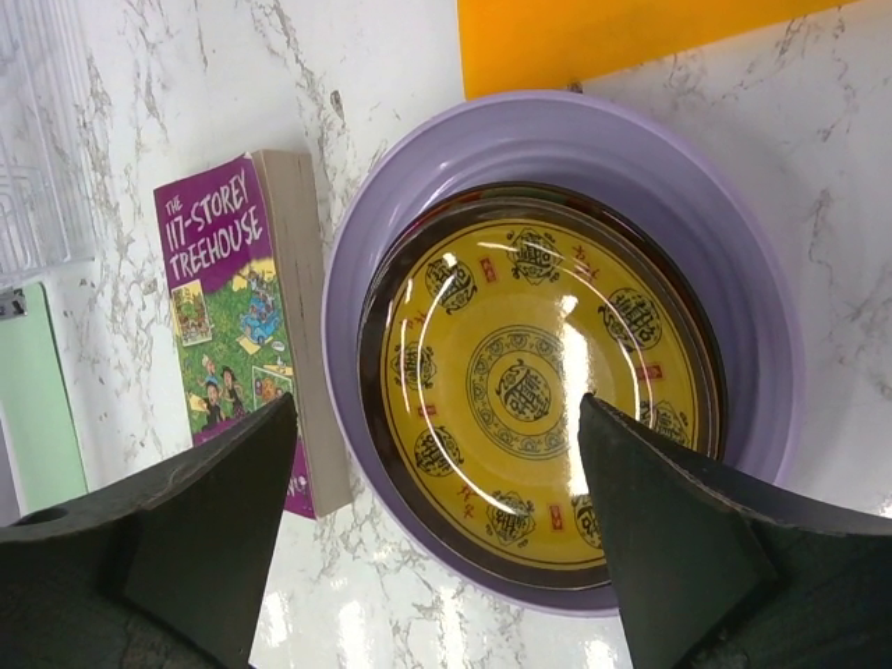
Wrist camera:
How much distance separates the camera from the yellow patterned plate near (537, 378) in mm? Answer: ~213 mm
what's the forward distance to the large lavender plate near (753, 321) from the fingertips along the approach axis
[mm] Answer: ~32 mm
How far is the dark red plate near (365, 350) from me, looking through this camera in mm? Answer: ~253 mm
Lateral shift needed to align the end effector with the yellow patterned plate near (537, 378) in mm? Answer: right: 39 mm
